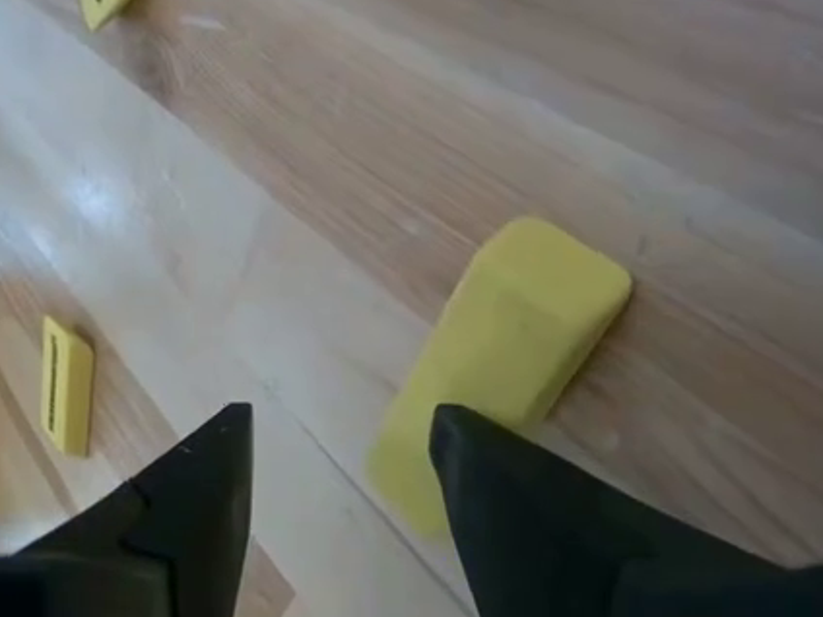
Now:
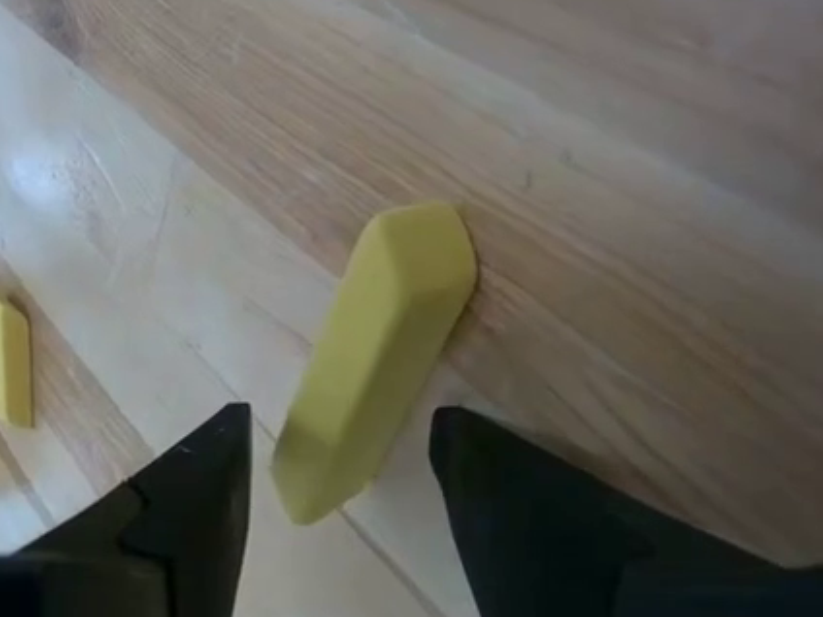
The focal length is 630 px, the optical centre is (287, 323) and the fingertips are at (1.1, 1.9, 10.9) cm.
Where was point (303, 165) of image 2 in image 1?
[403, 217]
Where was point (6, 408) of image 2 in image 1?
[64, 436]
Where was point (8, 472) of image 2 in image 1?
[56, 499]
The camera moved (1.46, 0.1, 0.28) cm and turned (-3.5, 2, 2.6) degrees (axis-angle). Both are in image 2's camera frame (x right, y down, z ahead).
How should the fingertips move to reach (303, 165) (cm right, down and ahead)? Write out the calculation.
Same point in image 1: (403, 217)
Lens distortion: small
With the camera's turn undone = (403, 217) rotated by (3.5, -2, -2.6) degrees = (376, 173)
Parallax in x = 376 - 303 = 73 px
Pixels from centre = 376 - 287 = 89 px
Depth = (focal length · move right - pixels from centre · move ahead) / parallax = (630 · 1.46 - 89 · 0.28) / 73 = (919.8 - 24.92) / 73 = 894.88 / 73 = 12.3 cm
Right of the camera = (x - centre x) · depth / focal length = (303 - 287) · 12.3 / 630 = 0.3 cm
Down from the camera = (y - centre y) · depth / focal length = (165 - 323) · 12.3 / 630 = -3.1 cm
Offset = (right, down, depth) - fingertips = (0.3, -3.1, 12.3) - (1.1, 1.9, 10.9) = (-0.8, -5.0, 1.4) cm
Between the fingers? no
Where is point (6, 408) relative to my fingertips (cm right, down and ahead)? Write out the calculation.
Same point in image 1: (64, 436)
Lens distortion: small
With the camera's turn undone = (64, 436) rotated by (3.5, -2, -2.6) degrees = (46, 408)
Parallax in x = 46 - 6 = 40 px
Pixels from centre = 46 - 287 = -241 px
Depth = (focal length · move right - pixels from centre · move ahead) / parallax = (630 · 1.46 - (-241) · 0.28) / 40 = (919.8 - (-67.48)) / 40 = 987.28 / 40 = 24.7 cm
Right of the camera = (x - centre x) · depth / focal length = (6 - 287) · 24.7 / 630 = -11.0 cm
Down from the camera = (y - centre y) · depth / focal length = (408 - 323) · 24.7 / 630 = 3.3 cm
Offset = (right, down, depth) - fingertips = (-11.0, 3.3, 24.7) - (1.1, 1.9, 10.9) = (-12.1, 1.4, 13.8) cm
Between the fingers? no
